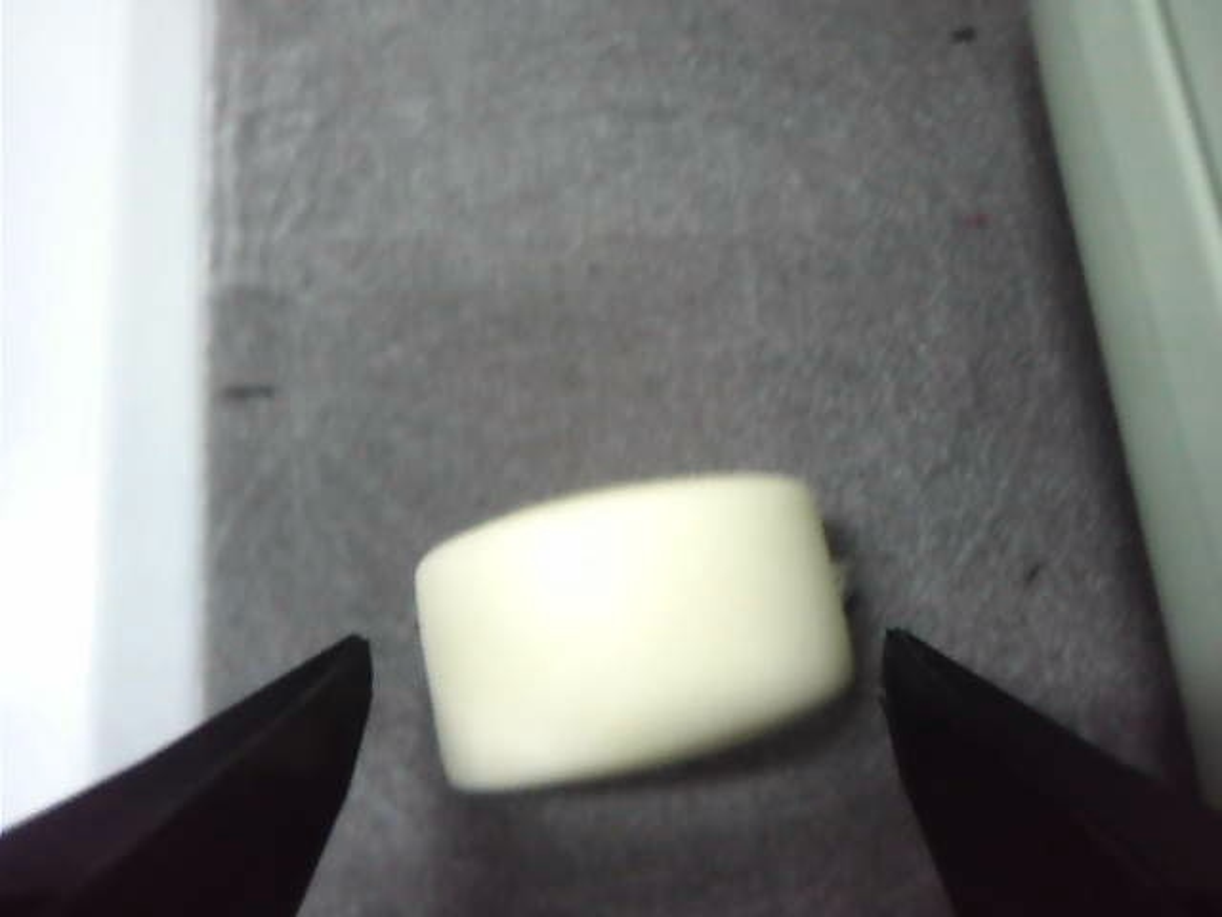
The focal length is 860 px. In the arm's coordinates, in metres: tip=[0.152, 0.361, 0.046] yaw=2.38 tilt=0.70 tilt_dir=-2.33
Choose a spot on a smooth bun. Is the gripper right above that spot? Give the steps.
Smooth bun: pixel (634, 627)
Where the gripper would land: (633, 662)
Error right in the image ~ 0.000 m
Error up in the image ~ 0.003 m
Image right, in the arm's axes = (cos(yaw), sin(yaw)) = (cos(2.38), sin(2.38)) = (-0.724, 0.690)
Image up, in the arm's axes = (-sin(yaw), cos(yaw)) = (-0.690, -0.724)
Move = error right * image right + error up * image up = 0.000 * (-0.724, 0.690) + 0.003 * (-0.690, -0.724) = (-0.002, -0.002) m
New position = tip + move = (0.152, 0.361) + (-0.002, -0.002) = (0.150, 0.359) m
Length of the move = sqrt((-0.002)**2 + (-0.002)**2) = 0.003 m
Lined up (within 0.02 m)? 0.003 < 0.02, so yes
